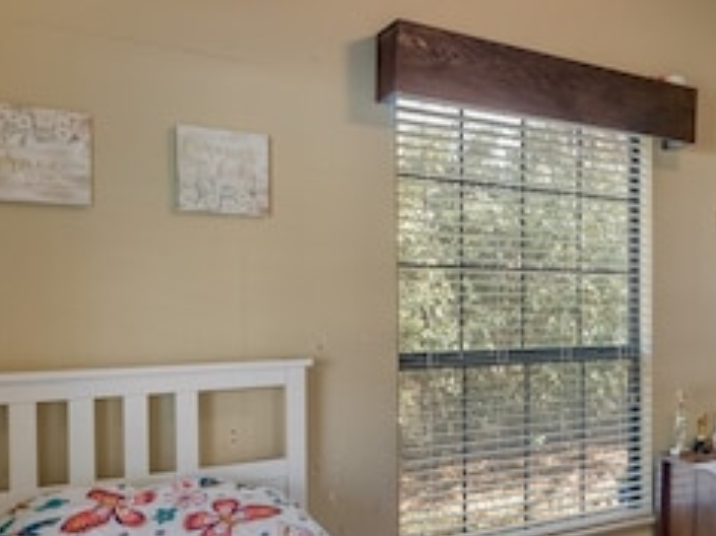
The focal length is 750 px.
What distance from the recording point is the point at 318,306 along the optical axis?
259cm

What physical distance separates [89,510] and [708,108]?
9.16ft

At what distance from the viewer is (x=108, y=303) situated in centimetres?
240

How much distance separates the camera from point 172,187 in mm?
2472

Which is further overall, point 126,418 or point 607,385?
point 607,385

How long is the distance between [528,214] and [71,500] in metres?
1.71

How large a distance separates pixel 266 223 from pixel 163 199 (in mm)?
293

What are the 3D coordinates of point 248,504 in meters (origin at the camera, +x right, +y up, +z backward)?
(-0.26, -0.64, -2.13)

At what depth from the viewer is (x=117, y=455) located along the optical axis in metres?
2.34

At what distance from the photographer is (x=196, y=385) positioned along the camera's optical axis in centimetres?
238

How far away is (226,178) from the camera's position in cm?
250

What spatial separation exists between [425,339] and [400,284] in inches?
8.4

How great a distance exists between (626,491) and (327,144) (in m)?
1.83

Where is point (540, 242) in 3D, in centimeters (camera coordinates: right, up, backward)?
(72, 10, -284)

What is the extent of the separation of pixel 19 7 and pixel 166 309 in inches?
34.5

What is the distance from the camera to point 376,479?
2.59 metres

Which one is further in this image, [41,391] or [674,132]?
[674,132]

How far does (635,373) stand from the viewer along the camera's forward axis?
9.73ft

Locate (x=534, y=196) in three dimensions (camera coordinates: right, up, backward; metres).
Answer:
(0.69, 0.27, -2.83)

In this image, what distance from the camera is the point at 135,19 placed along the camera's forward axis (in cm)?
248

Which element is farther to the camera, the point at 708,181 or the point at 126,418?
the point at 708,181
